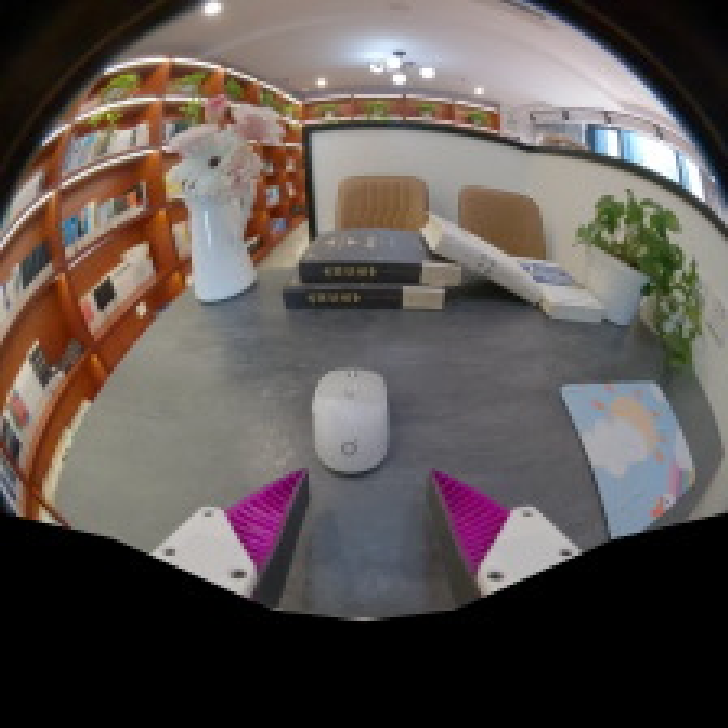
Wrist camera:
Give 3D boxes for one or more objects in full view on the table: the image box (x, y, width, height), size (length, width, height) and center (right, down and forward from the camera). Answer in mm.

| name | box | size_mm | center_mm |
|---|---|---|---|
| white computer mouse | [312, 367, 78, 107] | [91, 59, 39] | [-10, 45, 234] |

